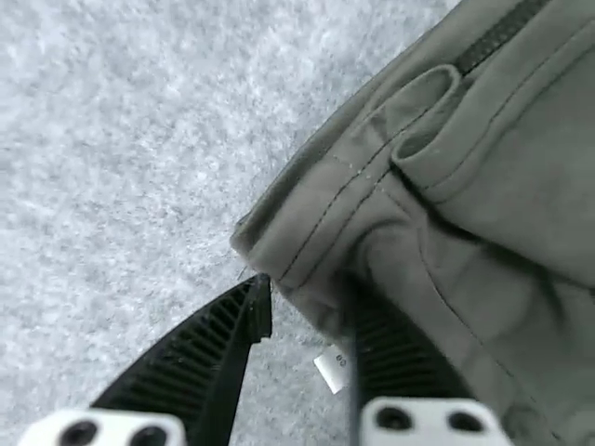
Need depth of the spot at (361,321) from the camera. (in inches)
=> It's 4.1 inches away.
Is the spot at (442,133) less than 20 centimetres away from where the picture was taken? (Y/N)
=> Y.
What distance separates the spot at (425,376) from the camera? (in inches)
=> About 3.4 inches.
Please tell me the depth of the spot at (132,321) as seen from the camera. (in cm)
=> The camera is 15.7 centimetres from the spot at (132,321).
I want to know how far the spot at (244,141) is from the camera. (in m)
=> About 0.138 metres from the camera.
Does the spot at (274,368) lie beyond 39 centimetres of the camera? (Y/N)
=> N.
